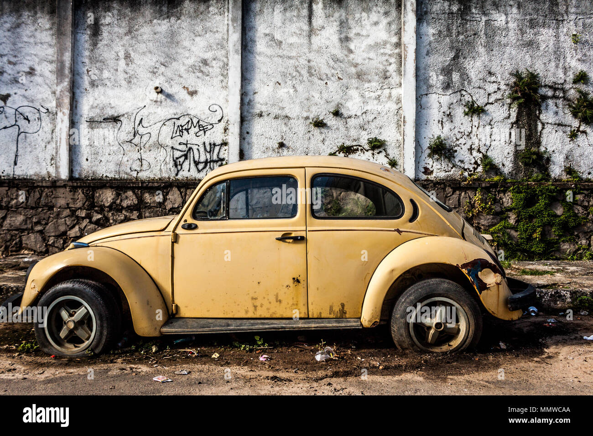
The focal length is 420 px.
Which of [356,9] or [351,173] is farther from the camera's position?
[356,9]

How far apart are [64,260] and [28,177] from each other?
195 inches

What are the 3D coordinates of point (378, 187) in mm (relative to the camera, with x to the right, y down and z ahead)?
(736, -275, 3744)

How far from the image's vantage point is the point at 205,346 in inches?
153

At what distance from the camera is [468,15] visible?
746 centimetres

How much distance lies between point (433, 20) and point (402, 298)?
595 cm

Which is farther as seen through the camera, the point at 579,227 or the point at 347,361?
the point at 579,227

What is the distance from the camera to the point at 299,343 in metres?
3.95

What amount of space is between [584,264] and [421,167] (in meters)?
3.05

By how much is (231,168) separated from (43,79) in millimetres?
5809

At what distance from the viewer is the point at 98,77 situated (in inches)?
298

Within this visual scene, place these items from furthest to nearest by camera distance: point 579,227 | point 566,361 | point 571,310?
point 579,227
point 571,310
point 566,361

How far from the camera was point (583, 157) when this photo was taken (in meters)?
7.40

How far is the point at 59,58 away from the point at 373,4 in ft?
18.7

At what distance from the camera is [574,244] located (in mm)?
7297

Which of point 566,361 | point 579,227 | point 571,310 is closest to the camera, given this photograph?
point 566,361

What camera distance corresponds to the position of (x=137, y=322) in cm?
356

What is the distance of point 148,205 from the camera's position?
7453mm

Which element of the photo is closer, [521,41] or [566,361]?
[566,361]

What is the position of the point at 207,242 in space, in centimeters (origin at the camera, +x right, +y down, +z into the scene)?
(-77, 22, 364)

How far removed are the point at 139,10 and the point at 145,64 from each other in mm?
979

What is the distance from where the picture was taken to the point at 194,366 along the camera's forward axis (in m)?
3.46
